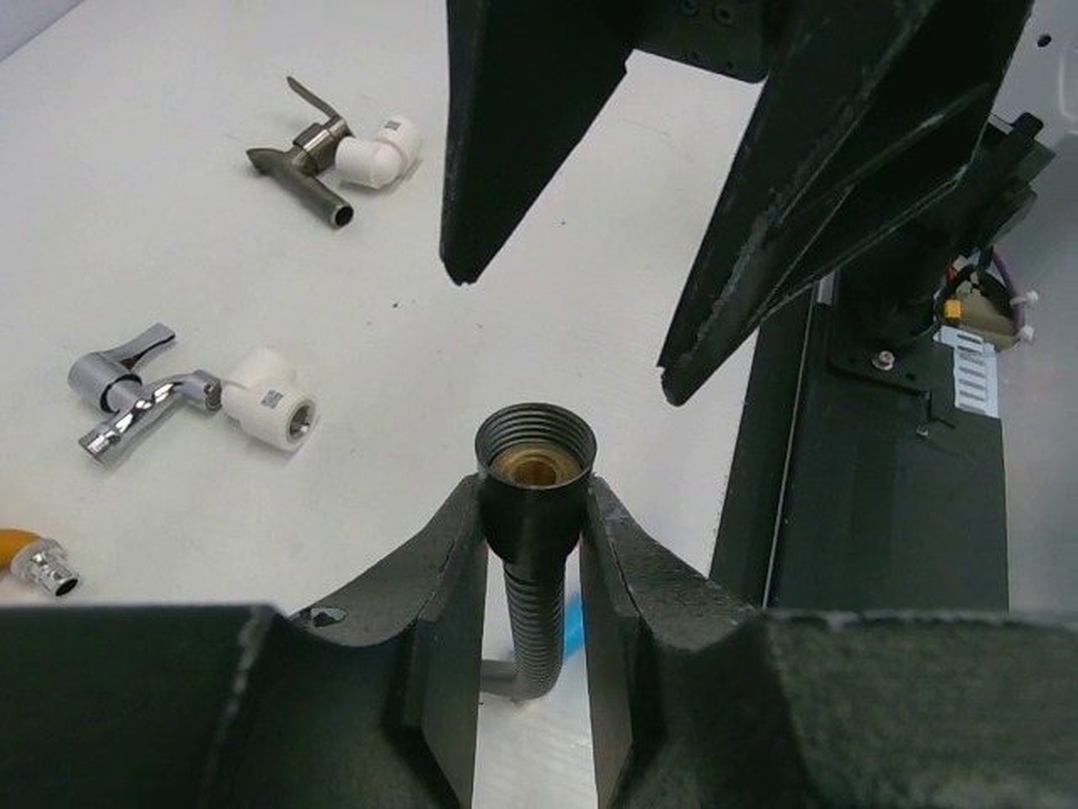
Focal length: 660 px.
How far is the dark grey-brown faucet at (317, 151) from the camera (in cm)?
54.1
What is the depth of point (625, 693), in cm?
7.2
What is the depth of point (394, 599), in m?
0.081
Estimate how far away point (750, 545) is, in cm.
39.1
